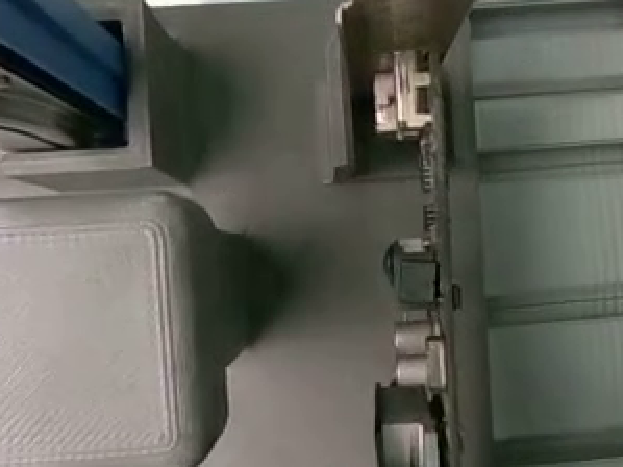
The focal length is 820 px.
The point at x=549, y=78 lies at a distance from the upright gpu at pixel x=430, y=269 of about ten centimetres.
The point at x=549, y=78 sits twenty-three centimetres from the camera.
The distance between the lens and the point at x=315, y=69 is twenty-two centimetres.
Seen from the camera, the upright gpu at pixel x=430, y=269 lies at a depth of fifteen centimetres.
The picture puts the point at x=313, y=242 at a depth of twenty-two centimetres.
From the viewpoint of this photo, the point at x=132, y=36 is eighteen centimetres away.
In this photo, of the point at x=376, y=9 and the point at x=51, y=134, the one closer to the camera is the point at x=376, y=9.
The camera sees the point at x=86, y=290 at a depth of eight centimetres.
